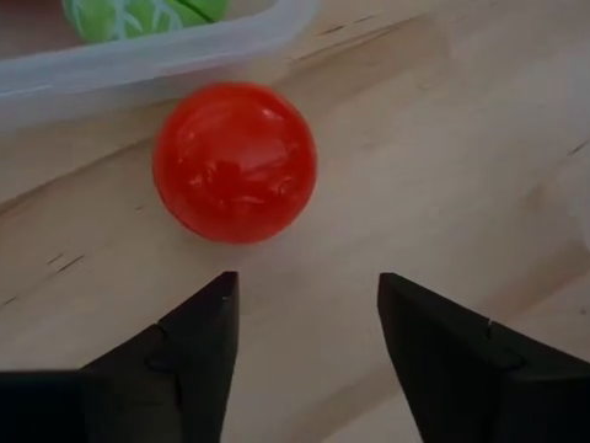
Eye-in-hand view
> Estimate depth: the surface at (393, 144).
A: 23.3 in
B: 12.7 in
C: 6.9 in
C
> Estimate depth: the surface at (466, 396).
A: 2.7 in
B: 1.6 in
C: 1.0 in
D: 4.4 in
A
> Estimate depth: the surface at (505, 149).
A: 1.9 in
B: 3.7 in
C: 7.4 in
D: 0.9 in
C
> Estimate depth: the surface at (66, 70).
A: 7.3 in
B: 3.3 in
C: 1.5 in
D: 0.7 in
B
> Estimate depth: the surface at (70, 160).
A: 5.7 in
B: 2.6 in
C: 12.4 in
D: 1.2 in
A
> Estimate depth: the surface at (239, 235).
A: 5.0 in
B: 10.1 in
A
